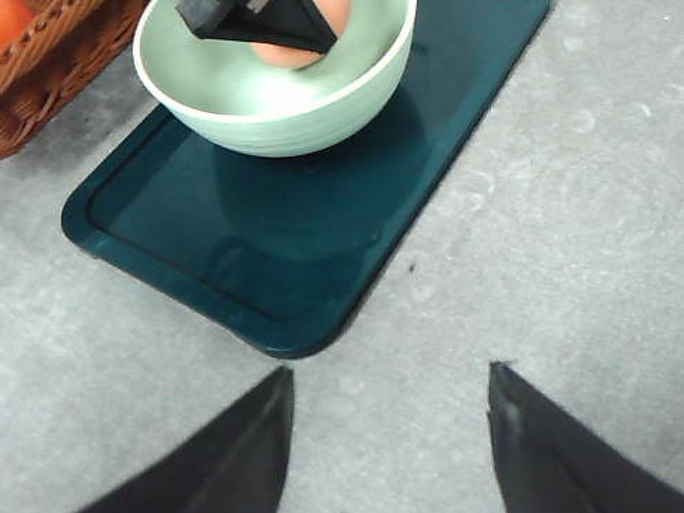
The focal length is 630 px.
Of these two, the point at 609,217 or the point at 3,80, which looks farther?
the point at 3,80

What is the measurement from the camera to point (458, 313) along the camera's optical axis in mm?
271

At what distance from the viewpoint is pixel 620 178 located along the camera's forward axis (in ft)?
0.95

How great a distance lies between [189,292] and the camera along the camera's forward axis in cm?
29.2

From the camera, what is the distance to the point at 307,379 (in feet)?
0.88

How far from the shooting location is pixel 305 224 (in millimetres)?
304

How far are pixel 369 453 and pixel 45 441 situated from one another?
13.6 centimetres

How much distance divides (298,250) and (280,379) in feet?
0.59

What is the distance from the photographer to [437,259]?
0.29 m

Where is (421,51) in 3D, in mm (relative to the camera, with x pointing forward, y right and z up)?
(349, 45, 115)

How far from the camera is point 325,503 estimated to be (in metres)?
0.24

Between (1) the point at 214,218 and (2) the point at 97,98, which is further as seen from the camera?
(2) the point at 97,98

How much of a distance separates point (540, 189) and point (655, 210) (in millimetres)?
51

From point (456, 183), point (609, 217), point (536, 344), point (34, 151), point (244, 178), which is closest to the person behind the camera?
point (536, 344)

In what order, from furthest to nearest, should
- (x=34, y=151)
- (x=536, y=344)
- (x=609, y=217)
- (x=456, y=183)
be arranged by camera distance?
(x=34, y=151)
(x=456, y=183)
(x=609, y=217)
(x=536, y=344)

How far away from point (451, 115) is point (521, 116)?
0.04 m

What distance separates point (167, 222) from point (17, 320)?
80mm

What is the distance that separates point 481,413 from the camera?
0.25 m

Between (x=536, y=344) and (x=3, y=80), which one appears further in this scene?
(x=3, y=80)

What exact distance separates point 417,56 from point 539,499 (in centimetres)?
29.5

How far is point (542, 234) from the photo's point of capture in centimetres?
28.2

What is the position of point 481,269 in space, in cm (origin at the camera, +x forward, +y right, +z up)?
(27.9, 6.3, -0.6)

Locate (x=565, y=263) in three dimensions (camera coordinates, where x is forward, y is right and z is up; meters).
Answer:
(0.273, 0.099, -0.003)
